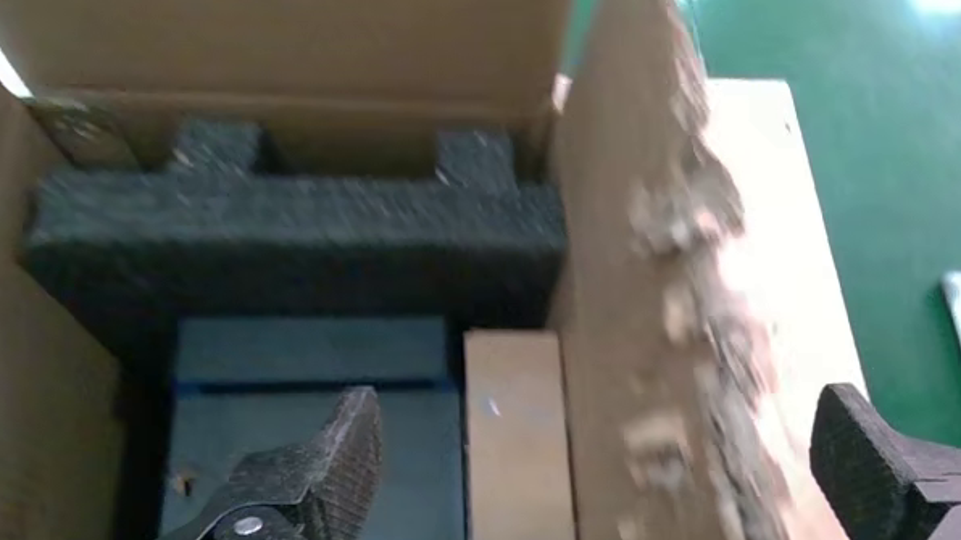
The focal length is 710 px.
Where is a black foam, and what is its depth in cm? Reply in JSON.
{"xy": [287, 245], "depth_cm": 34.6}
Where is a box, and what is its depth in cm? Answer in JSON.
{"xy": [520, 506], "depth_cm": 36.0}
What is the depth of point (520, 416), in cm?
37.2
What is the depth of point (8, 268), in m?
0.334
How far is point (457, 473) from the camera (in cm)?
40.4
